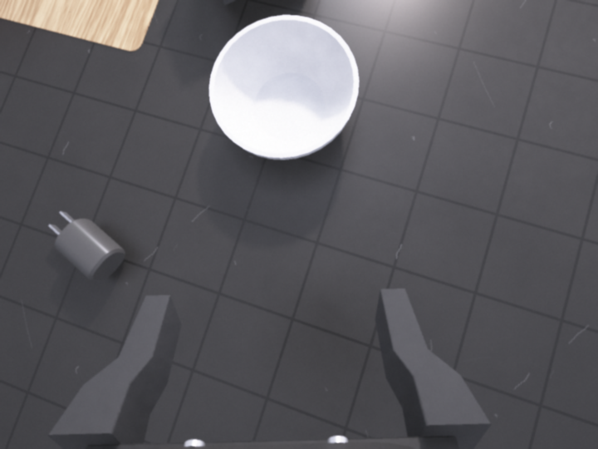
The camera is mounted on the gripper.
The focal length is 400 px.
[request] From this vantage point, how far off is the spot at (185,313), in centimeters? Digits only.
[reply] 29.8
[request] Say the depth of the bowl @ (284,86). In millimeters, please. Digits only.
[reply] 310
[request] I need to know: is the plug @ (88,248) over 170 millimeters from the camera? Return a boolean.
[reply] true
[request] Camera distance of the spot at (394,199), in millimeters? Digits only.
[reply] 293
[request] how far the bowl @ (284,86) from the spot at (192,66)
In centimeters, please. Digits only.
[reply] 8.1
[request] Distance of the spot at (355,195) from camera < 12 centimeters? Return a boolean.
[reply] false
